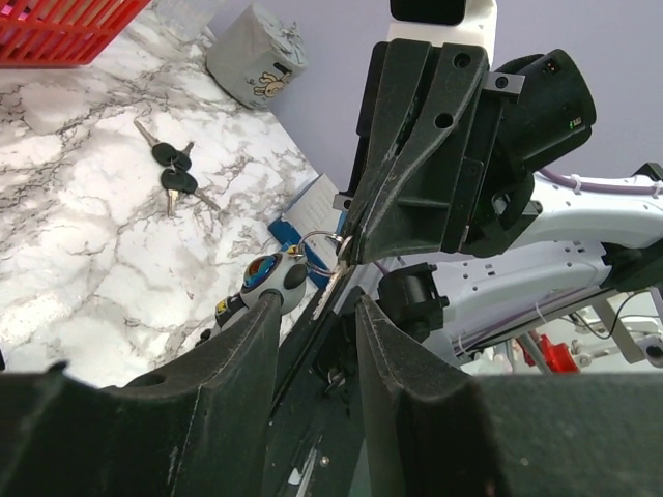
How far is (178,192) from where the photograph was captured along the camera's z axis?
45.2 cm

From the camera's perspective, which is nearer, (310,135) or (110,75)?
(110,75)

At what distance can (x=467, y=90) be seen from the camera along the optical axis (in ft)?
0.62

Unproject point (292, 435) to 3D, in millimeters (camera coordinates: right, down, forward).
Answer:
(-43, 187, 414)

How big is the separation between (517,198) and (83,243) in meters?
0.36

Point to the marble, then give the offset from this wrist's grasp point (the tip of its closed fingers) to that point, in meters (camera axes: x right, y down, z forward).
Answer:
(73, 269), offset (-0.204, -0.006, 0.174)

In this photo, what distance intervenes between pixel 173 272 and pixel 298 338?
0.563 feet

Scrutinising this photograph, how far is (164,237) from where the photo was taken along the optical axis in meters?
0.41

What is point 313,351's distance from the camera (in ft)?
1.64

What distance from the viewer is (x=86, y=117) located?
40.5 cm

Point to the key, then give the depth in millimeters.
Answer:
(171, 178), 447 millimeters

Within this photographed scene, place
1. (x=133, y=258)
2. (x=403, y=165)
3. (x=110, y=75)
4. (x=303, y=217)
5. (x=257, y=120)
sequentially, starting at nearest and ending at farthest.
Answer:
(x=403, y=165)
(x=133, y=258)
(x=110, y=75)
(x=303, y=217)
(x=257, y=120)

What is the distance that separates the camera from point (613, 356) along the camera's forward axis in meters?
1.30

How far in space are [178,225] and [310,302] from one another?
0.20 metres

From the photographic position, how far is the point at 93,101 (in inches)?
16.65

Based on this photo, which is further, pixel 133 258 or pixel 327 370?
pixel 327 370

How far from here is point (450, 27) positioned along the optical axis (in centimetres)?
21.4

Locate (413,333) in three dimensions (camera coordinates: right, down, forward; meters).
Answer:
(0.094, 0.095, 0.479)

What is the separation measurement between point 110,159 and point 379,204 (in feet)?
1.15
